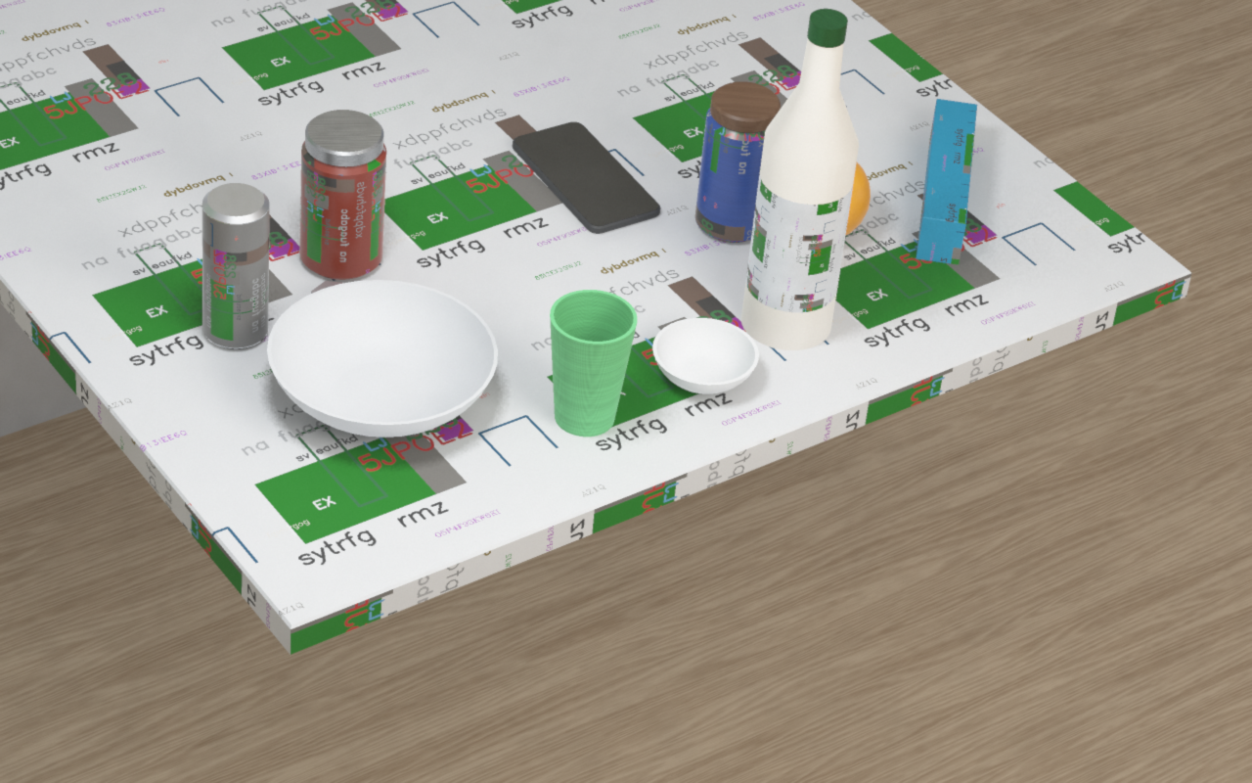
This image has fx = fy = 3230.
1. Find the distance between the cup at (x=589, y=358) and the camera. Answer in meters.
approx. 2.51 m
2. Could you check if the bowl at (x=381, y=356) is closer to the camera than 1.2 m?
no
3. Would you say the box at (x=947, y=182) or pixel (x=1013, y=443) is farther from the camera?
pixel (x=1013, y=443)
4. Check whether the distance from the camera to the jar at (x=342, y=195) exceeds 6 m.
no
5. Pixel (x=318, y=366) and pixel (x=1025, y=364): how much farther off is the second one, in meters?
approx. 1.20 m
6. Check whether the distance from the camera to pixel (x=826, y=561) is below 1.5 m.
no
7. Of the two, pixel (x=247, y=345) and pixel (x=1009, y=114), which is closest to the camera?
pixel (x=247, y=345)
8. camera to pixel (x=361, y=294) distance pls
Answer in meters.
approx. 2.63 m
